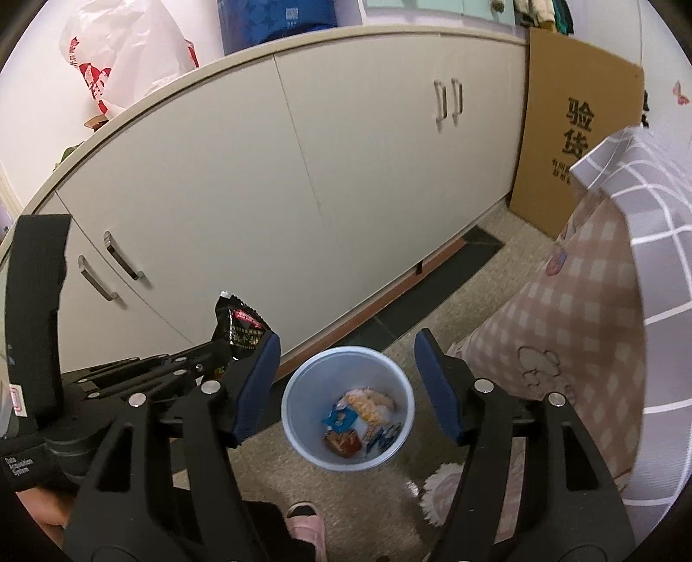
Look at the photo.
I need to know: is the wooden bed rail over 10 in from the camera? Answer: I'd need a view that shows the wooden bed rail, and this one doesn't.
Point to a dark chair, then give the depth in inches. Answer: I can't answer that: there isn't a dark chair in the photo.
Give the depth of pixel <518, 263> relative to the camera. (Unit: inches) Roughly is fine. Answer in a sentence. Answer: The camera's distance to pixel <518, 263> comes out to 34 in.
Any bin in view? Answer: yes
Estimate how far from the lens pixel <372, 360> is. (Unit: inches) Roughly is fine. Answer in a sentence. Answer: Pixel <372, 360> lies at roughly 20 in from the camera.
